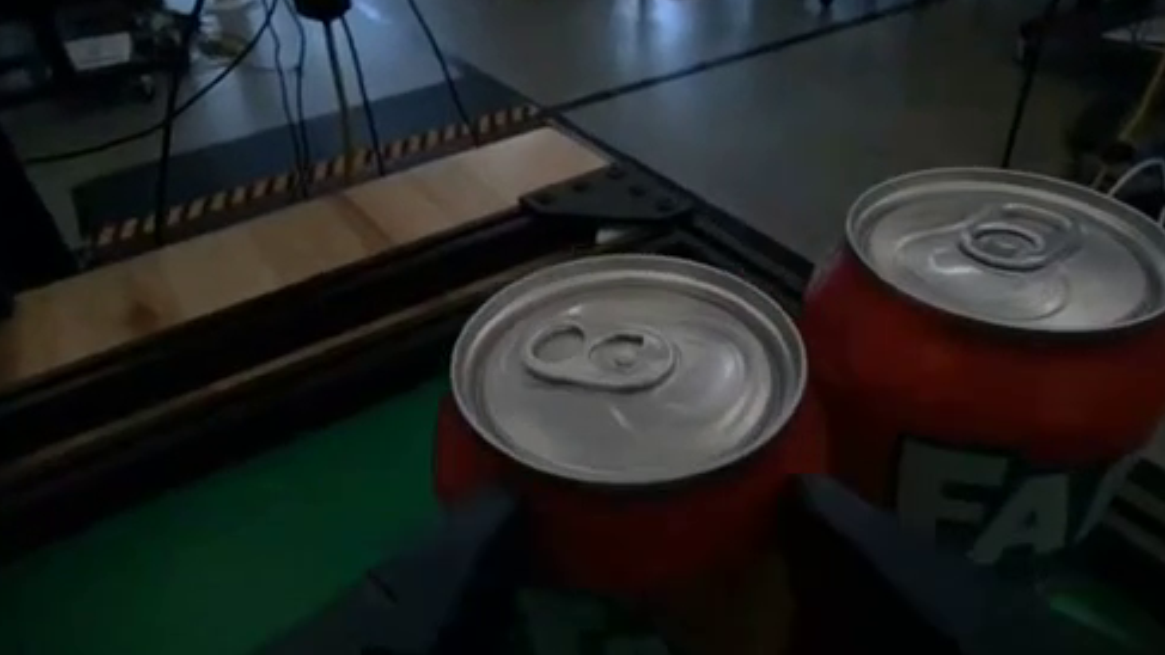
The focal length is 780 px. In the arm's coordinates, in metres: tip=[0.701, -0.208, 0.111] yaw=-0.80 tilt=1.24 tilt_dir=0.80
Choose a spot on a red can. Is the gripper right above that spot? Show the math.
Red can: at (996, 333)
Going straight down, the gripper lands at: (632, 503)
Offset right in the image ≈ 0.058 m
Offset up in the image ≈ 0.024 m
Image right, in the arm's axes = (cos(yaw), sin(yaw)) = (cos(-0.80), sin(-0.80)) = (0.697, -0.717)
Image up, in the arm's axes = (-sin(yaw), cos(yaw)) = (0.717, 0.697)
Move = offset right × image right + offset up × image up = 0.058 × (0.697, -0.717) + 0.024 × (0.717, 0.697) = (0.058, -0.025) m
New position = tip + move = (0.701, -0.208) + (0.058, -0.025) = (0.759, -0.233) m
Distance to move = √(0.058² + (-0.025)²) = 0.063 m
Lined up (within 0.02 m)? 0.063 ≥ 0.02, so no
